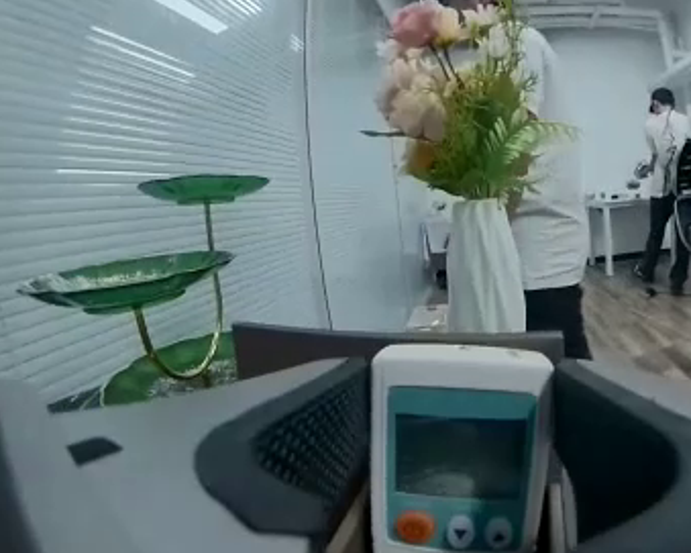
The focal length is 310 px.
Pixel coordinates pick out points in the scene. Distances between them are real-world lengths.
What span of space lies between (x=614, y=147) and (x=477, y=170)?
11.825 ft

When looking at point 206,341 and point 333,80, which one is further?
point 333,80

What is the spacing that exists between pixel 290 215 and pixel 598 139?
3.296 m

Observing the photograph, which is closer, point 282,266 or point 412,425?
point 412,425

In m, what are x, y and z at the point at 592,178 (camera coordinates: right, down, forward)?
(2.584, -0.986, 2.451)

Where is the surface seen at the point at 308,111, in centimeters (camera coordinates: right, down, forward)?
(-16.6, -59.9, 107.9)

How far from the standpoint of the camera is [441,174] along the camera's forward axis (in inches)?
8.60

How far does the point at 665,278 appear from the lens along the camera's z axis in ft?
5.848

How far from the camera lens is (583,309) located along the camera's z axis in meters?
1.849

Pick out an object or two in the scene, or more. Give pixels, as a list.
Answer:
- white remote control [457, 480]

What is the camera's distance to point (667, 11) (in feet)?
3.985

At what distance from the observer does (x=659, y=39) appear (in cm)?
155.1

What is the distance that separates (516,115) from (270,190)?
33.98 inches

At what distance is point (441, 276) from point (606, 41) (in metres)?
3.374

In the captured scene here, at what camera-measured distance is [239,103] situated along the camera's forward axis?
793 mm

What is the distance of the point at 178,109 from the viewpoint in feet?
2.095

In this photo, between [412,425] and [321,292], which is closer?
[412,425]

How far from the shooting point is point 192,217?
714 mm
